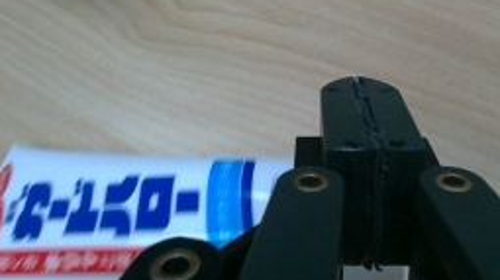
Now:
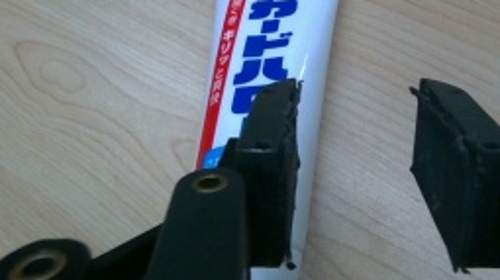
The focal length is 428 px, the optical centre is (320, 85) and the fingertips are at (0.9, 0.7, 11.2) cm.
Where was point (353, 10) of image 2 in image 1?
[295, 98]
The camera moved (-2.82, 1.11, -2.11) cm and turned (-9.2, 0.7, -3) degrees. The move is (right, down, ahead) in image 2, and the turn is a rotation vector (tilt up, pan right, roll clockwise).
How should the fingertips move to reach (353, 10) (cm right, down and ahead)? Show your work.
Same point in image 1: (295, 98)
Lens distortion: small
With the camera's turn undone = (295, 98) rotated by (9.2, -0.7, 3) degrees = (291, 27)
Shift in x = 291 - 353 = -62 px
Pixels from centre = 291 - 320 = -29 px
Depth = (focal length * move right - pixels from centre * move ahead) / shift = (428 * (-2.82) - (-29) * (-2.11)) / (-62) = (-1206.96 - 61.19) / (-62) = -1268.15 / (-62) = 20.5 cm
Right of the camera = (x - centre x) * depth / focal length = (353 - 320) * 20.5 / 428 = 1.6 cm
Down from the camera = (y - centre y) * depth / focal length = (10 - 85) * 20.5 / 428 = -3.6 cm
Offset = (right, down, depth) - fingertips = (1.6, -3.6, 20.5) - (0.9, 0.7, 11.2) = (0.7, -4.3, 9.3) cm
Would the fingertips close on that exact spot? no
